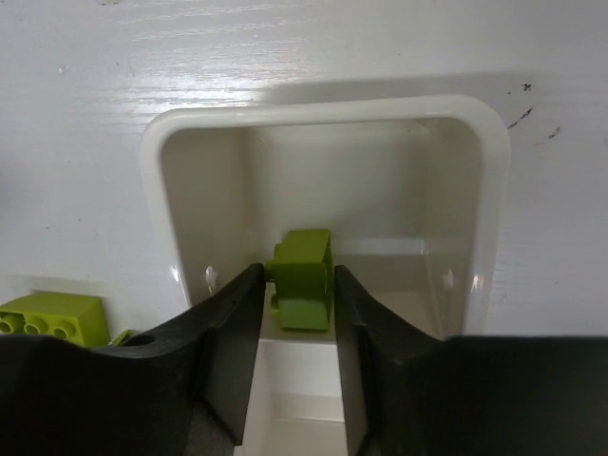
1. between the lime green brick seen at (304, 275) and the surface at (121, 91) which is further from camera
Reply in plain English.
From the camera's viewpoint, the farther of the lime green brick seen at (304, 275) and the surface at (121, 91) is the surface at (121, 91).
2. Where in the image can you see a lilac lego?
I can't spot any lilac lego.
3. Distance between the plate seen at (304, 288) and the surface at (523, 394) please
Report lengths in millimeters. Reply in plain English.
This image doesn't seem to have a plate in it.
